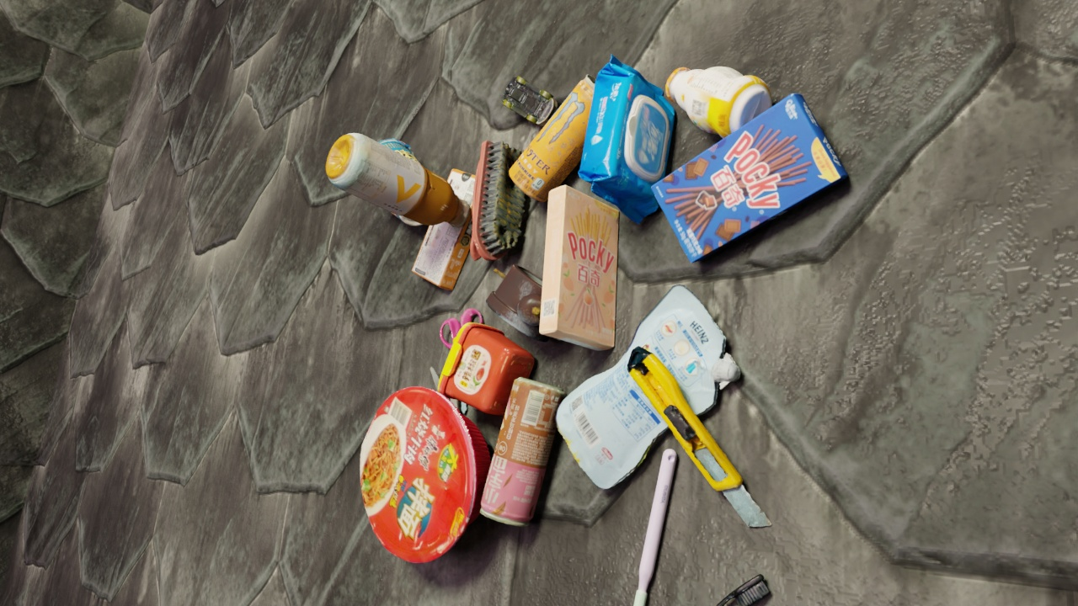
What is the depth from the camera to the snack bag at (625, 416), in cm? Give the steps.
Edge pixels: (716, 324), (578, 465)
Real size parallel to the image plane: about 18.8 cm
Size in the image = sqrt((716 - 578)^2 + (465 - 324)^2) = 197 px
Focal length: about 770 px
Depth = focal length * real size / size in the image = 770 * 18.8 / 197 = 73.5 cm
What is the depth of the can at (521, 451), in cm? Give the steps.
Edge pixels: (541, 382), (503, 523)
Real size parallel to the image plane: about 15.4 cm
Size in the image = sqrt((541 - 503)^2 + (523 - 382)^2) = 146 px
Depth = focal length * real size / size in the image = 770 * 15.4 / 146 = 81.2 cm
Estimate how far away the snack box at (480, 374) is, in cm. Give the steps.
Edge pixels: (453, 339), (529, 377)
Real size parallel to the image plane: about 9.6 cm
Size in the image = sqrt((529 - 453)^2 + (377 - 339)^2) = 85 px
Depth = focal length * real size / size in the image = 770 * 9.6 / 85 = 87.0 cm
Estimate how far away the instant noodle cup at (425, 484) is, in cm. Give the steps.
Edge pixels: (425, 387), (425, 562)
Real size parallel to the image plane: about 20.0 cm
Size in the image = 562 - 387 = 175 px
Depth = focal length * real size / size in the image = 770 * 20.0 / 175 = 88.0 cm
